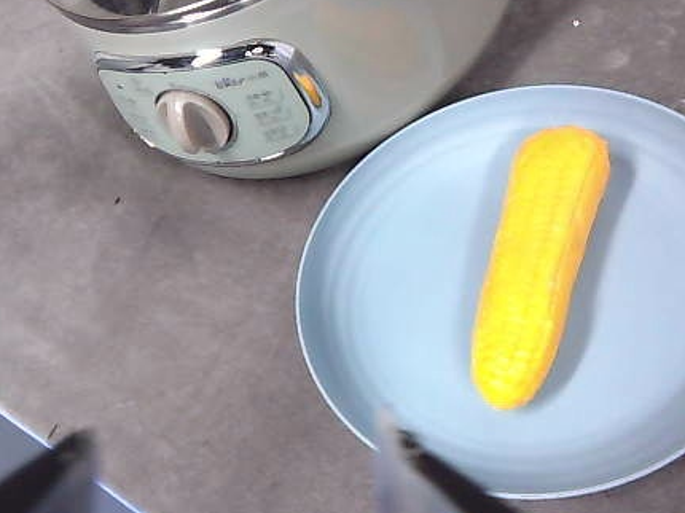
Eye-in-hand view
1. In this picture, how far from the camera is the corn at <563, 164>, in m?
0.313m.
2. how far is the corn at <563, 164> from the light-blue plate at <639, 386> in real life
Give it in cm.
9.8cm.
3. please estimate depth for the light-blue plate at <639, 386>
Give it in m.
0.295m.
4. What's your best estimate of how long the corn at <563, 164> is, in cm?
13.0cm.
